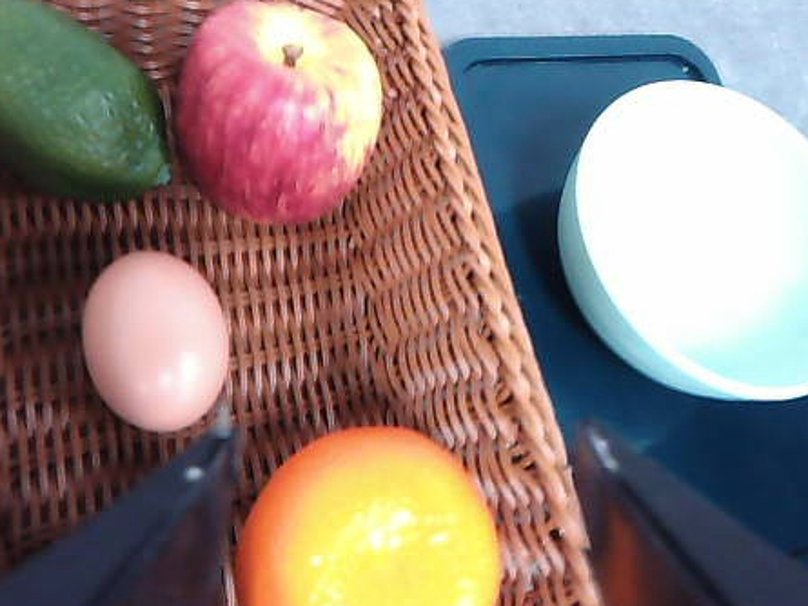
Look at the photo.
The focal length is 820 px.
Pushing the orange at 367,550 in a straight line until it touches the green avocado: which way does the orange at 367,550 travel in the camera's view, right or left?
left
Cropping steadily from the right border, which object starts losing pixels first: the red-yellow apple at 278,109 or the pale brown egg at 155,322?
the red-yellow apple
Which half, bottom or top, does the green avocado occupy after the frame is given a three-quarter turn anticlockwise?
top
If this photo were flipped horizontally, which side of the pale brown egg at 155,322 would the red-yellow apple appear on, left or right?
left
